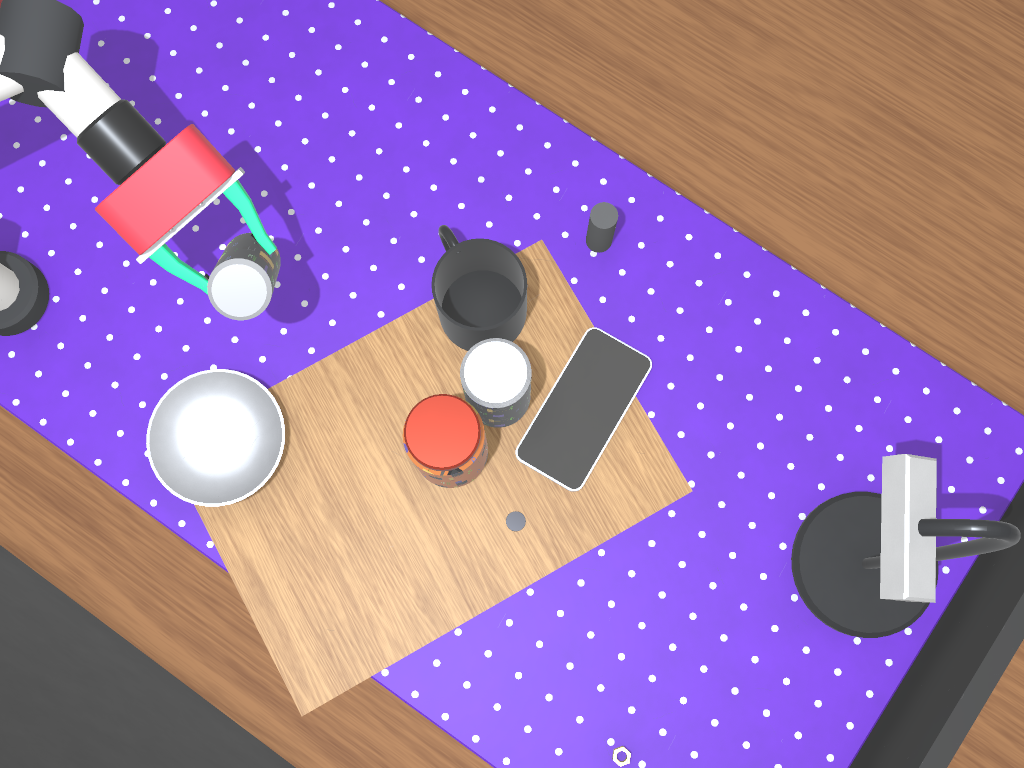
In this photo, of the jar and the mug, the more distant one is the mug.
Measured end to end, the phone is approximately 0.159 meters.
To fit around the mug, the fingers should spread 0.099 meters.
